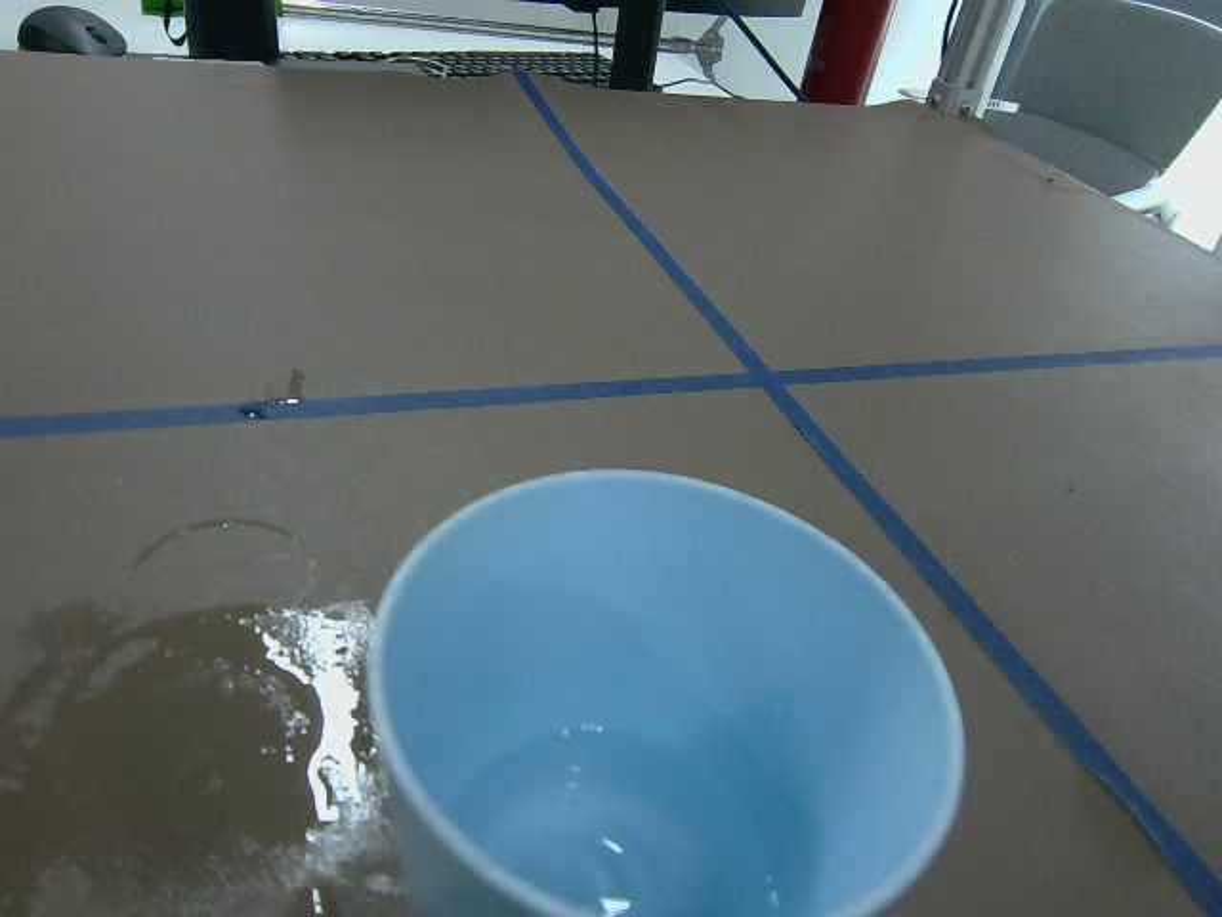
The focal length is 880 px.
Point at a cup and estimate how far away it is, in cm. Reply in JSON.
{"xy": [659, 686], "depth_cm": 16.3}
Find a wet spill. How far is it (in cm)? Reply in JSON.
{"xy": [314, 686], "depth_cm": 20.3}
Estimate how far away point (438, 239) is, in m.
0.404
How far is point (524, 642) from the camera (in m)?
0.153
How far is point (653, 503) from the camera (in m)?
0.145
